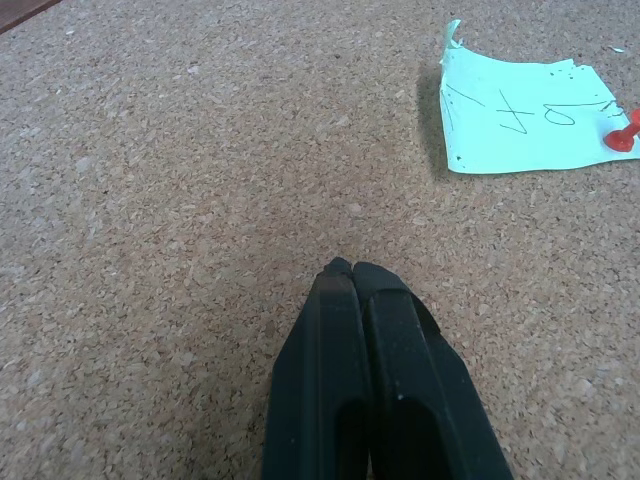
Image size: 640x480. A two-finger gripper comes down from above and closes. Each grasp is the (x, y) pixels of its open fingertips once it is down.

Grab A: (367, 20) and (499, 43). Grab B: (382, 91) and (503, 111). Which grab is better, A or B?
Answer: B

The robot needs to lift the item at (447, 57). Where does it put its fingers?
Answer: [[370, 79], [521, 109]]

